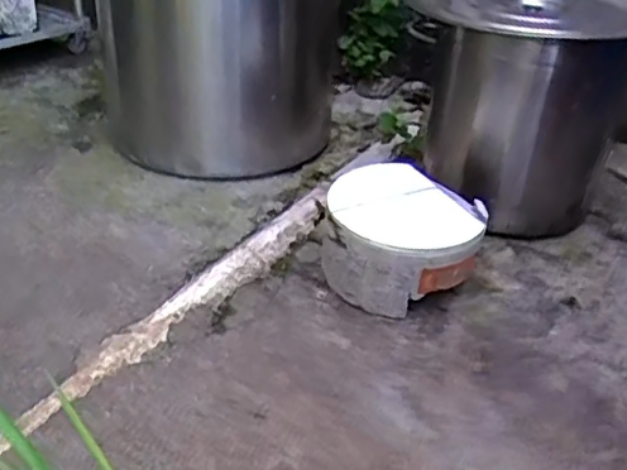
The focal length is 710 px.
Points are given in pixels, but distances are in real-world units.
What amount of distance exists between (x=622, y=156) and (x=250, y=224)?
1.102m

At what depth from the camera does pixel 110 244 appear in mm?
1489

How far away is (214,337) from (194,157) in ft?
2.317

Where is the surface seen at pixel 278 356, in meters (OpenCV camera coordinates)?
(-0.060, 0.209, 1.214)

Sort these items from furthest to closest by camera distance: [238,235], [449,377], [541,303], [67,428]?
1. [238,235]
2. [541,303]
3. [449,377]
4. [67,428]

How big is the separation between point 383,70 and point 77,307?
61.12 inches

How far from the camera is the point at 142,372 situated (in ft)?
3.725

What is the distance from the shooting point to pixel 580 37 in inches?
51.48

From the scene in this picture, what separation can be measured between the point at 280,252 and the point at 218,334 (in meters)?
0.315

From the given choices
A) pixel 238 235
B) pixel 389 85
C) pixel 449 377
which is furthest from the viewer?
pixel 389 85

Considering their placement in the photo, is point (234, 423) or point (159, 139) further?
point (159, 139)

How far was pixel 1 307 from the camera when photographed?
129.5cm

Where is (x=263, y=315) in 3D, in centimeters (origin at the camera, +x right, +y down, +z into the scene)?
(-9.2, 14.8, 130.5)

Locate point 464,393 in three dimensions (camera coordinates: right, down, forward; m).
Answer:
(0.248, 0.261, 1.181)

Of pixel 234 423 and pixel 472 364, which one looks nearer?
pixel 234 423

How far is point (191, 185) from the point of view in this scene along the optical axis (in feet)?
5.846

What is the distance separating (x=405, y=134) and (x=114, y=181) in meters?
0.837

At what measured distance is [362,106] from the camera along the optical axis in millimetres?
2411

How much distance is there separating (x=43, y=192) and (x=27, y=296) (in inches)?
19.55

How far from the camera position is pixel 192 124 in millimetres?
1773

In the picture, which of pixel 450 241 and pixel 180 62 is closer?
pixel 450 241

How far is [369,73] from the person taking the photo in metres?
2.491

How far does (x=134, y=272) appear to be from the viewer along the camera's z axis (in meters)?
1.398
